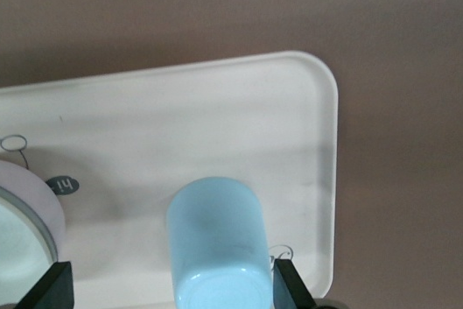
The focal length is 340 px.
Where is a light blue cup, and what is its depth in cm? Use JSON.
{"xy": [220, 256], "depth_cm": 18.3}
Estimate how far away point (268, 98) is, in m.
0.23
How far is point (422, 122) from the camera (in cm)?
24.5
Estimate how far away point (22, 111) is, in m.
0.23
